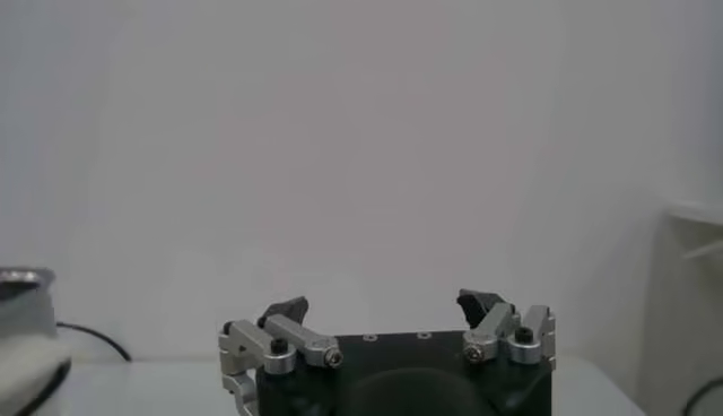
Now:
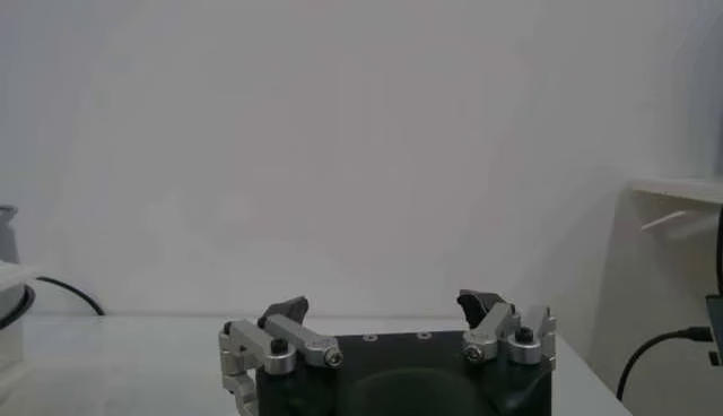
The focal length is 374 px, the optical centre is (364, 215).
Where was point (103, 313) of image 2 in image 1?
[130, 359]
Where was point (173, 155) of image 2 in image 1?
[198, 200]
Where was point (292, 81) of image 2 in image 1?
[313, 123]
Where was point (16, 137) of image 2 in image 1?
[49, 188]
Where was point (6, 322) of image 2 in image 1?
[44, 395]
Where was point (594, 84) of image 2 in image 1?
[620, 111]
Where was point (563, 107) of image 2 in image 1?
[589, 137]
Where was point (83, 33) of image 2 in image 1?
[112, 87]
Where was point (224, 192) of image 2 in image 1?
[248, 235]
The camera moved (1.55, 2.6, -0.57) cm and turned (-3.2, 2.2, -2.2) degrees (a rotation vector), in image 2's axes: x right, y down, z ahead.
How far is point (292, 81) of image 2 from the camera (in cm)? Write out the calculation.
Match in image 1: (313, 123)
Lens distortion: small
With the camera's turn undone = (313, 123) rotated by (3.2, -2.2, 2.2) degrees = (301, 98)
Shift in y = 98 - 81 = 17 px
Pixels from centre = 98 - 215 = -117 px
Depth = (focal length * move down - pixels from centre * move ahead) / shift = (374 * 2.6 - (-117) * (-0.57)) / 17 = (972.4 - 66.69) / 17 = 905.71 / 17 = 53.3 cm
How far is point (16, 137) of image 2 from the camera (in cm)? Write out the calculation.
Match in image 1: (49, 188)
Lens distortion: small
With the camera's turn undone = (49, 188) rotated by (3.2, -2.2, 2.2) degrees = (23, 153)
Shift in y = 153 - 137 = 16 px
Pixels from centre = 153 - 215 = -62 px
Depth = (focal length * move down - pixels from centre * move ahead) / shift = (374 * 2.6 - (-62) * (-0.57)) / 16 = (972.4 - 35.34) / 16 = 937.06 / 16 = 58.6 cm
